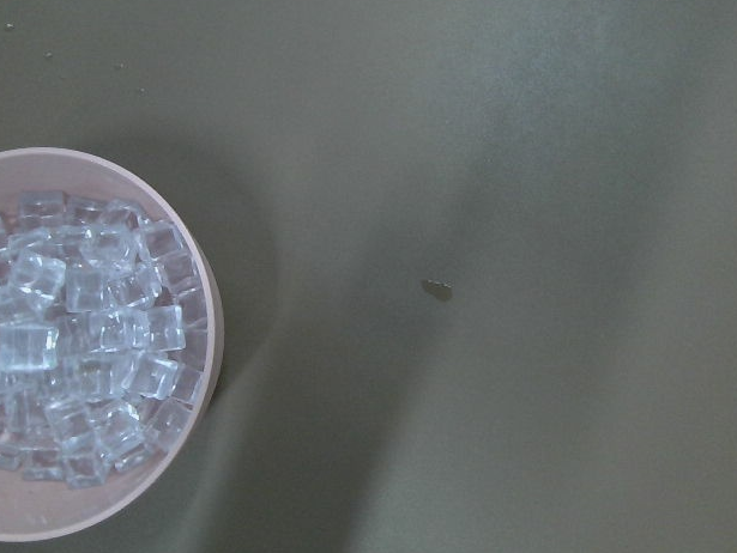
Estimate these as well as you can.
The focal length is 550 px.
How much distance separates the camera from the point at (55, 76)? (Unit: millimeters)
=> The depth is 405 millimeters.
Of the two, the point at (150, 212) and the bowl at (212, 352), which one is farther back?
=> The point at (150, 212), it's more distant.
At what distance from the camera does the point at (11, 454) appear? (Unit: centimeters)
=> The point at (11, 454) sits about 32.4 centimeters away.
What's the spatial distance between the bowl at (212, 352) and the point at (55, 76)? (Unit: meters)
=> Somewhere around 0.270 meters.
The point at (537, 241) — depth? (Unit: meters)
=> Maybe 0.367 meters.
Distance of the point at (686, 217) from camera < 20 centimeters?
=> Nope
